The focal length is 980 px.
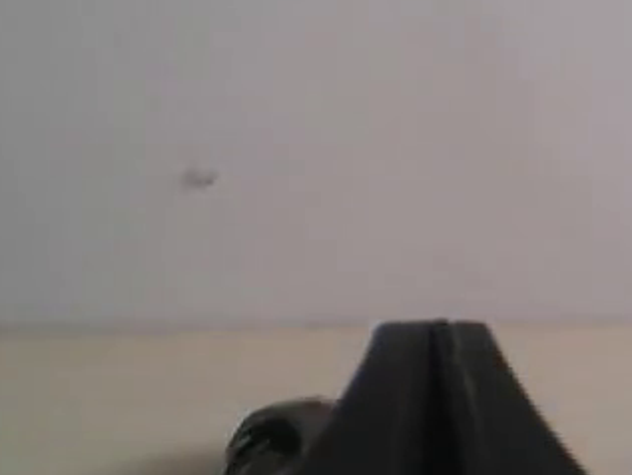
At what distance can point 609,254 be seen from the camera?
2.603 feet

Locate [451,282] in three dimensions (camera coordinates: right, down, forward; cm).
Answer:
(10.6, 3.5, 76.7)

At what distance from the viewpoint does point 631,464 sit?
649 mm

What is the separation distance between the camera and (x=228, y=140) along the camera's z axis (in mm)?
673

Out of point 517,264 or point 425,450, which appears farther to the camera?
point 517,264

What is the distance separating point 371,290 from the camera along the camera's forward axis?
2.471 ft

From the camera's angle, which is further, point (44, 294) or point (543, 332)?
point (543, 332)

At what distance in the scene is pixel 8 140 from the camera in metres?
0.641

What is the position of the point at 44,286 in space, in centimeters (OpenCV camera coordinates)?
(-17.9, 3.1, 69.3)

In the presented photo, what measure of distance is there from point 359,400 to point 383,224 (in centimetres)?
63.6

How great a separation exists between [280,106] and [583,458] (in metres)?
0.308

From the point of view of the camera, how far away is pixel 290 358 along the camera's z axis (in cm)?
71.5

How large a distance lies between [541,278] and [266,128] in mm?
266

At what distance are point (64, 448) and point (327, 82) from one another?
27.7cm

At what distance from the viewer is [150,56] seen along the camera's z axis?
0.634 meters

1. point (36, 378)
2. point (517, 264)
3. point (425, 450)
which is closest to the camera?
point (425, 450)

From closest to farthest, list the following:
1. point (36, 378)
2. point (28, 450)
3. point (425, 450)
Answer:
point (425, 450) < point (28, 450) < point (36, 378)

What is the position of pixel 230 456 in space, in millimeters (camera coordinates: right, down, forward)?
(-44, 116, 553)

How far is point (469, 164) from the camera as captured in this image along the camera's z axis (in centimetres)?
72.4

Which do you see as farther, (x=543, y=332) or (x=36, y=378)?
(x=543, y=332)

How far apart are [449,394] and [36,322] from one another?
25.16 inches

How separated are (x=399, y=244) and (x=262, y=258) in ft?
0.340

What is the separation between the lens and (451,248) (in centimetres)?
75.3
